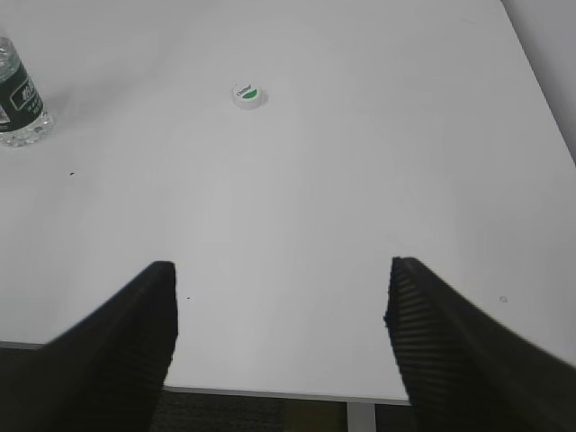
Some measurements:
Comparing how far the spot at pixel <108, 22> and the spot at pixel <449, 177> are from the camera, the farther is the spot at pixel <108, 22>.
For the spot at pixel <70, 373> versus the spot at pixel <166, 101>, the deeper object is the spot at pixel <166, 101>.
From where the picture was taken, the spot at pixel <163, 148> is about 45.6 cm away.
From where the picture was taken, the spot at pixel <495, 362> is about 7.2 cm away.
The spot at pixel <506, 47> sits 59.5 cm from the camera.
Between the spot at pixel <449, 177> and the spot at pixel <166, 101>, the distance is 31.8 cm.
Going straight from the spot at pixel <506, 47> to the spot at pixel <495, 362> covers 62.5 cm.
